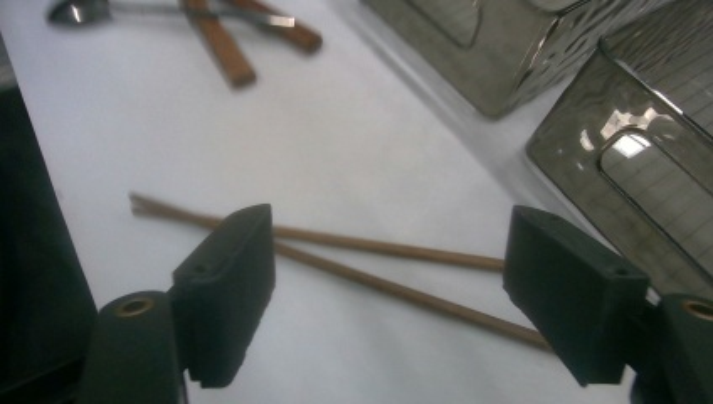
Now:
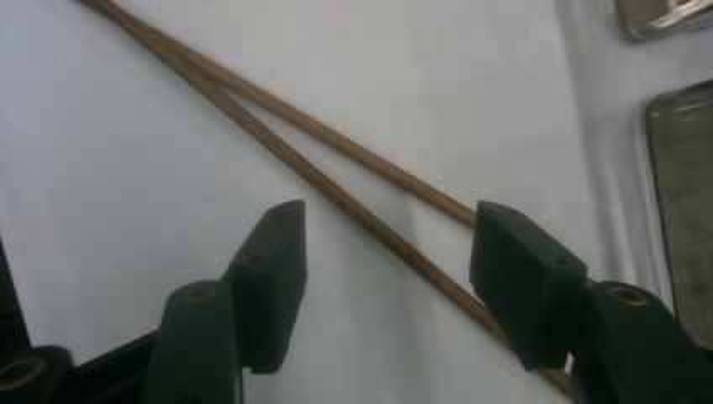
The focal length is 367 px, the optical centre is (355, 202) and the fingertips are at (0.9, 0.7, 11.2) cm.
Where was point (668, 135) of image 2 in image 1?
[549, 160]
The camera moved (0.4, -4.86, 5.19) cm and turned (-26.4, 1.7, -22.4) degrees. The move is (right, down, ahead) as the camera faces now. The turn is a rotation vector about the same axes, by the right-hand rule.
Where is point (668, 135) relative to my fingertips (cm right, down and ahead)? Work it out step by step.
Match in image 1: (549, 160)
Lens distortion: small
With the camera's turn undone = (549, 160) rotated by (26.4, -1.7, 22.4) degrees = (594, 64)
Disparity in x = 594 - 668 = -74 px
Pixels from centre = 594 - 355 = 239 px
Depth = (focal length × move right - pixels from centre × move ahead) / disparity = (367 × 0.4 - 239 × 5.19) / (-74) = (146.8 - 1240.41) / (-74) = -1093.61 / (-74) = 14.8 cm
Right of the camera ≈ 12.8 cm
Down from the camera ≈ -2.7 cm
From the fingertips = (right, down, depth) - fingertips = (12.8, -2.7, 14.8) - (0.9, 0.7, 11.2) = (11.9, -3.4, 3.6) cm
Is that point where the fingertips would close? no
